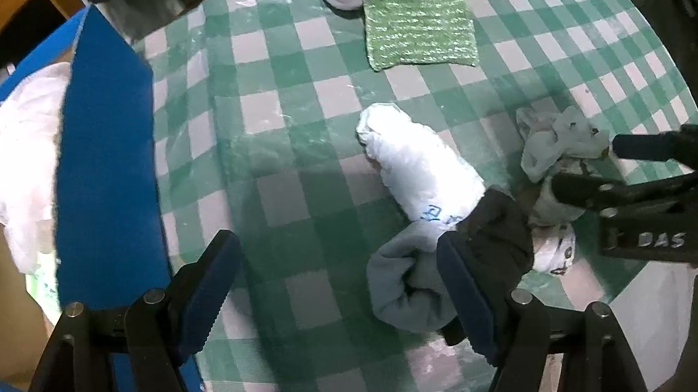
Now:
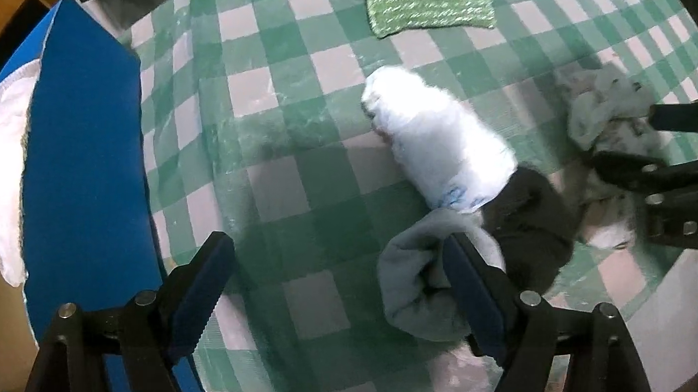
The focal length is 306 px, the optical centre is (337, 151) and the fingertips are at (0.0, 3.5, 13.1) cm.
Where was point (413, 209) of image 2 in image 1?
[398, 222]
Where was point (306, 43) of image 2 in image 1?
[311, 71]
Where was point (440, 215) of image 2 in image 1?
[422, 228]
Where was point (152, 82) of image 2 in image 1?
[165, 93]
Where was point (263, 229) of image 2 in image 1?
[269, 232]
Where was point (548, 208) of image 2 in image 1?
[513, 223]
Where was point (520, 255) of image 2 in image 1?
[490, 262]
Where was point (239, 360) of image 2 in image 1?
[240, 349]
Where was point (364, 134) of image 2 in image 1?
[359, 155]
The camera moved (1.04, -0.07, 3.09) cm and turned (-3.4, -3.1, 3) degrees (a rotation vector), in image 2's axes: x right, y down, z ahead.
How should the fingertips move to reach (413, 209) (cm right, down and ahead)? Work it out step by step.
Match in image 1: (398, 222)
Lens distortion: small
Corrected for the turn = (398, 222) rotated by (3.4, 3.1, -3) degrees = (418, 200)
Parallax in y = 200 - 209 = -9 px, too small to triangulate
Estimated depth ≈ 16.9 cm
Right of the camera = (x - centre x) · depth / focal length = (413 - 337) · 16.9 / 306 = 4.2 cm
Down from the camera = (y - centre y) · depth / focal length = (209 - 151) · 16.9 / 306 = 3.2 cm
Offset = (right, down, depth) - fingertips = (4.2, 3.2, 16.9) - (0.0, 3.5, 13.1) = (4.2, -0.3, 3.8) cm
Between the fingers? no
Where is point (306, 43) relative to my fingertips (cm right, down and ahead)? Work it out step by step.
Match in image 1: (311, 71)
Lens distortion: small
Corrected for the turn = (311, 71) rotated by (3.4, 3.1, -3) degrees = (323, 53)
Parallax in x = 323 - 306 = 17 px
Pixels from centre = 323 - 337 = -14 px
Depth = (focal length · move right - pixels from centre · move ahead) / parallax = (306 · 1.04 - (-14) · 3.09) / 17 = (318.24 - (-43.26)) / 17 = 361.5 / 17 = 21.3 cm
Right of the camera ≈ -2.2 cm
Down from the camera ≈ -7.9 cm
Offset = (right, down, depth) - fingertips = (-2.2, -7.9, 21.3) - (0.0, 3.5, 13.1) = (-2.2, -11.4, 8.2) cm
Between the fingers? no
